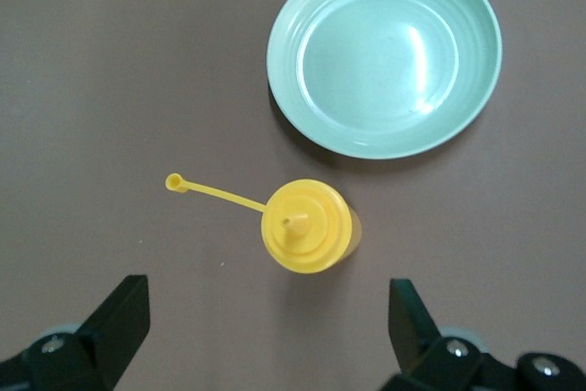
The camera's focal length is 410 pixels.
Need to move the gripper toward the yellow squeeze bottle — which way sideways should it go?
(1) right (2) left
1
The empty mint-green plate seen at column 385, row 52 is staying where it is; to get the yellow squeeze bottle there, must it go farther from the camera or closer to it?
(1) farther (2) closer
1
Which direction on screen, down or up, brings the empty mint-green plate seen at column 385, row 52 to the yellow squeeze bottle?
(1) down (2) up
1
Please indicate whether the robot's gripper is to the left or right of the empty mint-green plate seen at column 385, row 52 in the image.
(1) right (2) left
2
